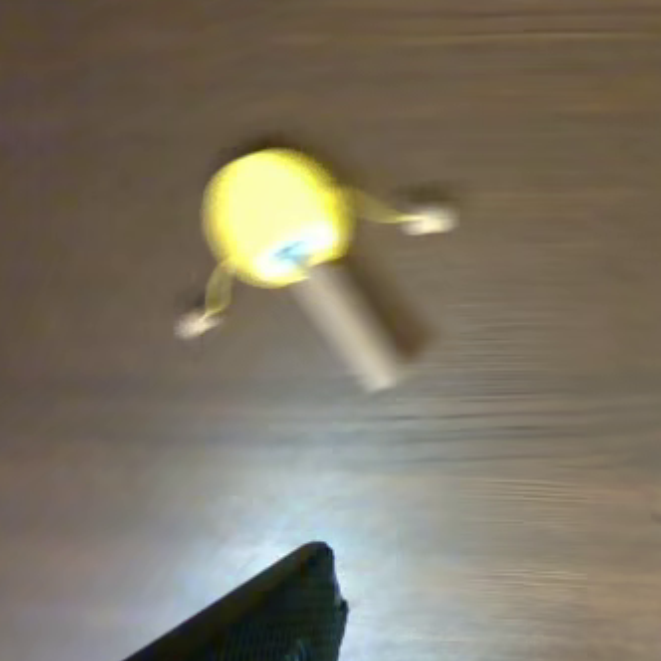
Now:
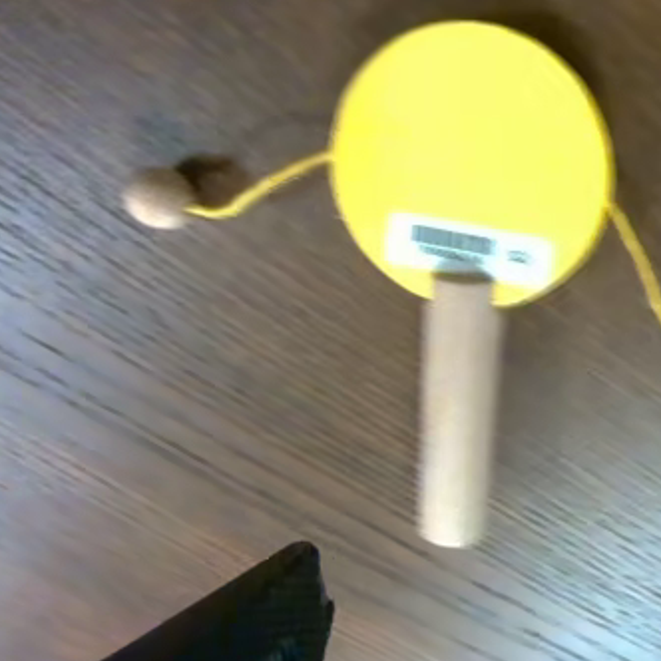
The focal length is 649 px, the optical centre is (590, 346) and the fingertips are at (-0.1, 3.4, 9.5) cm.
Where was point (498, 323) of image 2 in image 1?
[338, 271]
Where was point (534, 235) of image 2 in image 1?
[316, 223]
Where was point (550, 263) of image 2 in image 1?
[330, 230]
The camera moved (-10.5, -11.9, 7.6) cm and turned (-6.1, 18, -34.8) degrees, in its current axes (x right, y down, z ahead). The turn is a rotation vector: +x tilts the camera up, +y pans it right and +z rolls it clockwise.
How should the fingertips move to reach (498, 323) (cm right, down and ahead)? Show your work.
In image 1: (338, 271)
Lens distortion: small
Without the rotation = (338, 271) rotated by (6.1, -18, 34.8) degrees = (201, -45)
Shift in y = -45 - 323 = -368 px
Pixels from centre = -45 - 346 = -391 px
Depth = (focal length * move down - pixels from centre * move ahead) / shift = (649 * (-11.9) - (-391) * 7.6) / (-368) = (-7723.1 - (-2971.6)) / (-368) = -4751.5 / (-368) = 12.9 cm
Right of the camera = (x - centre x) * depth / focal length = (498 - 590) * 12.9 / 649 = -1.8 cm
Down from the camera = (y - centre y) * depth / focal length = (323 - 346) * 12.9 / 649 = -0.5 cm
From the fingertips = (right, down, depth) - fingertips = (-1.8, -0.5, 12.9) - (-0.1, 3.4, 9.5) = (-1.7, -3.9, 3.4) cm
Between the fingers? no
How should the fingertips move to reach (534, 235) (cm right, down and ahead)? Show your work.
In image 1: (316, 223)
Lens distortion: small
Without the rotation = (316, 223) rotated by (6.1, -18, 34.8) degrees = (208, -114)
Shift in y = -114 - 235 = -349 px
Pixels from centre = -114 - 346 = -460 px
Depth = (focal length * move down - pixels from centre * move ahead) / shift = (649 * (-11.9) - (-460) * 7.6) / (-349) = (-7723.1 - (-3496)) / (-349) = -4227.1 / (-349) = 12.1 cm
Right of the camera = (x - centre x) * depth / focal length = (534 - 590) * 12.1 / 649 = -1.0 cm
Down from the camera = (y - centre y) * depth / focal length = (235 - 346) * 12.1 / 649 = -2.1 cm
From the fingertips = (right, down, depth) - fingertips = (-1.0, -2.1, 12.1) - (-0.1, 3.4, 9.5) = (-0.9, -5.5, 2.6) cm
Between the fingers? no
